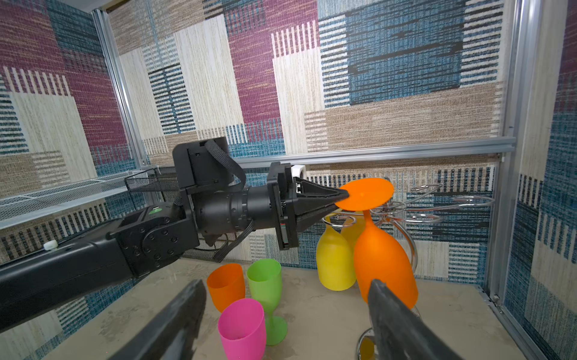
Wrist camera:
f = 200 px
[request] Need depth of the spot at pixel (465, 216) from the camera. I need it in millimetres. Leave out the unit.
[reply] 563
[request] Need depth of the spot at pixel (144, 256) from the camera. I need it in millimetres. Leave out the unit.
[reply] 228
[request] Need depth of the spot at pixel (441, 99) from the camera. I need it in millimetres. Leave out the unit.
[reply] 514
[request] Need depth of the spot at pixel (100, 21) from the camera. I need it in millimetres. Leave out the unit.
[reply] 732
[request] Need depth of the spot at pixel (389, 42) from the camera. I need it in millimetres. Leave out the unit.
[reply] 509
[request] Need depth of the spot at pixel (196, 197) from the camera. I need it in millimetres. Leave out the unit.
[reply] 277
